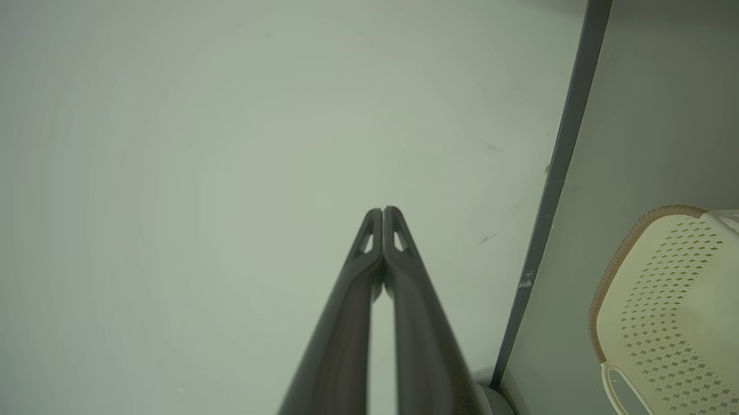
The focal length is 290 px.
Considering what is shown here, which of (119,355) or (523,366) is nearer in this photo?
(119,355)

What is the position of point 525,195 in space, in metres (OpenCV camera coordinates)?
(0.360, -0.021, 0.660)

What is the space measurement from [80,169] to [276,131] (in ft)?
1.164

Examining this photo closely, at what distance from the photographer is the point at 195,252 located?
61.6 cm

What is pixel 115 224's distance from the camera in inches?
21.51

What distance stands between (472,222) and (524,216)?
13.1cm

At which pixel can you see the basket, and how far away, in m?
[670, 305], 0.389 m

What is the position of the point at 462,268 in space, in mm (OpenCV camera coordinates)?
(253, 177, 781)

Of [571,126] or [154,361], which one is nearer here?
[571,126]

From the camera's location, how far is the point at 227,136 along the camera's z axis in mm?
496

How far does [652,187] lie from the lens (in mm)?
433

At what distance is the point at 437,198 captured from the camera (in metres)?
0.639

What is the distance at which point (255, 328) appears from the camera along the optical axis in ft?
2.575

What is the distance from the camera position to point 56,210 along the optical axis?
0.504 metres

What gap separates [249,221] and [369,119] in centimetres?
32.9

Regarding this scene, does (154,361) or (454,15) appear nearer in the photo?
(454,15)

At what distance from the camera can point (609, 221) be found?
20.68 inches

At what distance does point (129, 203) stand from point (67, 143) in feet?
0.448
